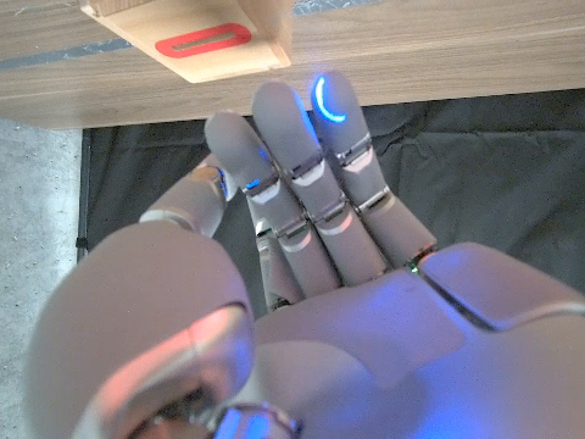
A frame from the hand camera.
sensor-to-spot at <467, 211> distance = 51.0 cm.
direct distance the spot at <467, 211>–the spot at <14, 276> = 99.4 cm.
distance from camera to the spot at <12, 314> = 62.6 cm.
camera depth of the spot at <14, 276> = 62.8 cm.
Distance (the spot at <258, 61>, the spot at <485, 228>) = 50.8 cm.
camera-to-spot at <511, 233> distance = 50.0 cm.
